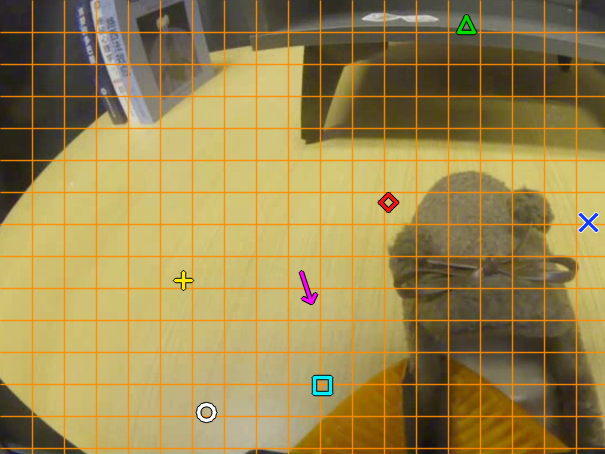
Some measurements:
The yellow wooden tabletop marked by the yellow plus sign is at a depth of 257 mm.
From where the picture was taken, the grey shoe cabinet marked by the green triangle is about 202 mm away.
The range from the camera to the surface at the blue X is 204 mm.
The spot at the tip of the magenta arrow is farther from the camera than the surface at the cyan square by 40 mm.
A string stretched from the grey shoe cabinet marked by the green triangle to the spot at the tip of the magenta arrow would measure 247 mm.
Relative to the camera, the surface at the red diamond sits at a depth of 264 mm.
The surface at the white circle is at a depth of 183 mm.
